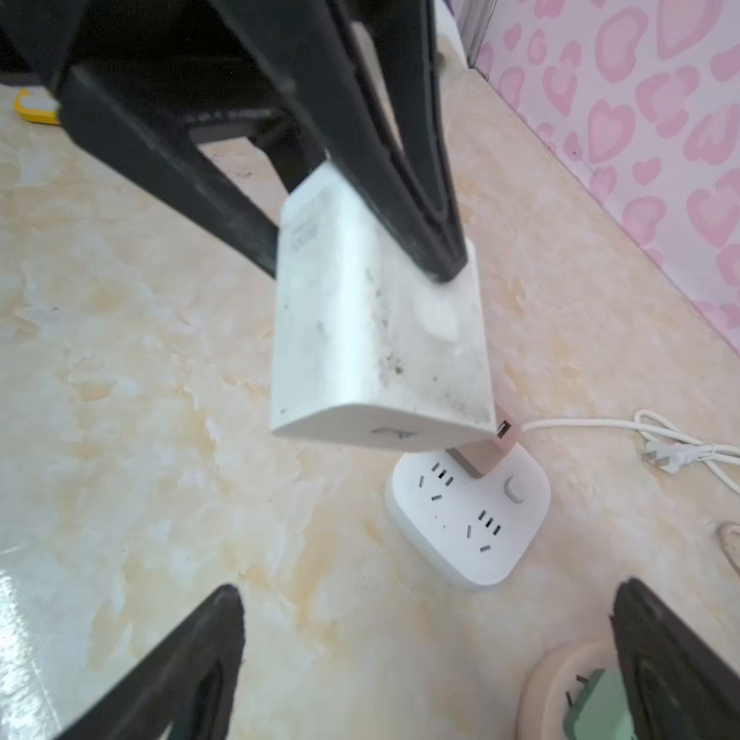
**Question:** Towing the plug and the white square power strip away from the lens together, is the white square power strip the trailing one?
1. yes
2. no
**Answer:** 2

**Question:** If both were the same real size, which would look smaller in the photo: the white square power strip or the plug?
1. the white square power strip
2. the plug
**Answer:** 1

